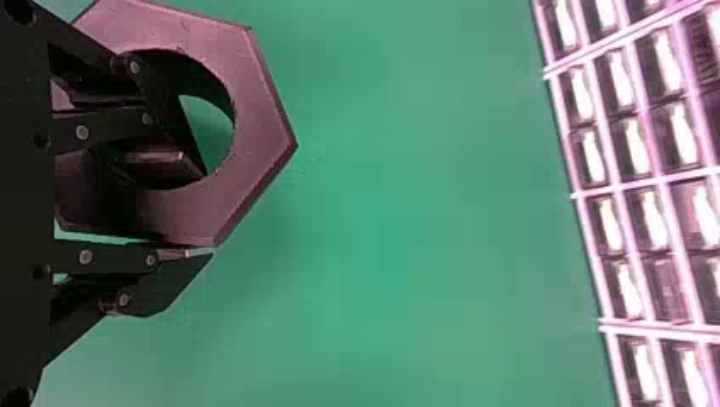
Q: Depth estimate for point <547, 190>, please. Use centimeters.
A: 43.4 centimeters
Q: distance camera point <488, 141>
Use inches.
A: 15.1 inches
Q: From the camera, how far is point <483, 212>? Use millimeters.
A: 360 millimeters
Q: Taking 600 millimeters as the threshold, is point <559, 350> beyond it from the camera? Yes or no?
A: No
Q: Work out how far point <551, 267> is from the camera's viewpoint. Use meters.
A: 0.412 meters
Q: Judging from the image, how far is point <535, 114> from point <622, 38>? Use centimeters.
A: 11.6 centimeters
